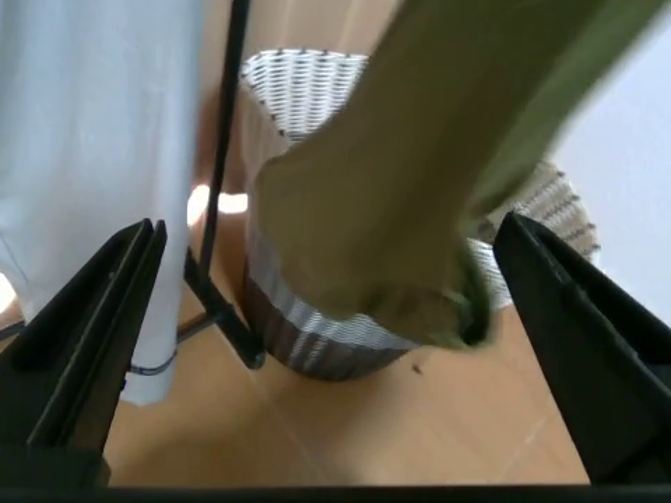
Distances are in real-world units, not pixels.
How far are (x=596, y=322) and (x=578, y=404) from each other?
2.3 cm

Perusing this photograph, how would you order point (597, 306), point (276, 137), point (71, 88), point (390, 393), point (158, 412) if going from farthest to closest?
point (390, 393), point (158, 412), point (276, 137), point (71, 88), point (597, 306)

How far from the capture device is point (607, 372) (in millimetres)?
108

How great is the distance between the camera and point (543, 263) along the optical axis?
0.406 ft

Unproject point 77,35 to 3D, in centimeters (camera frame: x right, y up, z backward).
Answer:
(-14.0, 11.7, -23.5)

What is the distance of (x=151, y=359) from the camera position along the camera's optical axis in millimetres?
428

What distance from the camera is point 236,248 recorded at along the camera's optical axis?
0.952 meters

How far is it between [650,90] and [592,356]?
953 millimetres

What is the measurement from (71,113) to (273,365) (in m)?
0.646

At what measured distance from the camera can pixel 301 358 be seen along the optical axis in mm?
817

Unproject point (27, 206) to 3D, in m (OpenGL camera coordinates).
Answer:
(-0.259, 0.038, -0.360)

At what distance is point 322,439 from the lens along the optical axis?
0.797 m

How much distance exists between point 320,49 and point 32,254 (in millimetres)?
660

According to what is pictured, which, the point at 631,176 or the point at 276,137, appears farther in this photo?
the point at 631,176

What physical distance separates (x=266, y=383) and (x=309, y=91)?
512mm

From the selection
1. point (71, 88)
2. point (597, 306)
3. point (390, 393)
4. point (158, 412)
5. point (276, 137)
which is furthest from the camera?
point (390, 393)

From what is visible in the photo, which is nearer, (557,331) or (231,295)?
(557,331)

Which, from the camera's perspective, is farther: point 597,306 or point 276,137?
point 276,137

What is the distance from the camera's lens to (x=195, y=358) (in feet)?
2.638

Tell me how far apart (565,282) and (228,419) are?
747mm

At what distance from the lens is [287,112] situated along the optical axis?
73.1 centimetres

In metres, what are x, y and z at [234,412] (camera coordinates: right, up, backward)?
(-0.177, -0.280, -0.774)

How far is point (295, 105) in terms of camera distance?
28.70 inches
